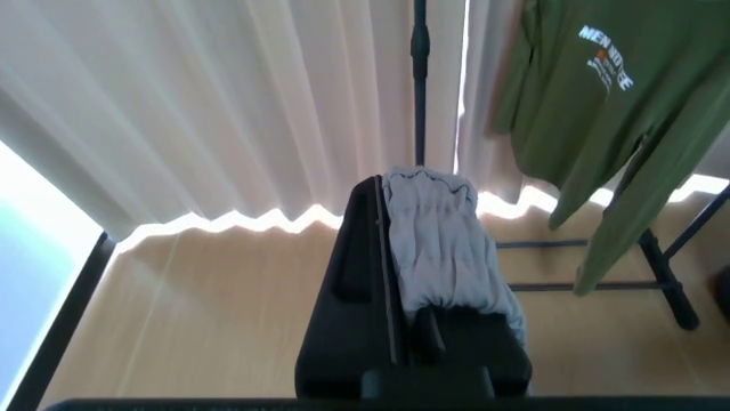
Depth comparison between the surface at (43, 288) and the surface at (530, 27): which is farther?
The surface at (43, 288).

Is the surface at (257, 367) or the surface at (615, 75) the nearer one?
The surface at (615, 75).

i need the depth for the surface at (164, 117)
41.3 inches.

Checking: how far is the surface at (47, 387) from my camera right now?
46.7 inches.

Distance of the surface at (718, 285) from the lens?
40.9 inches.

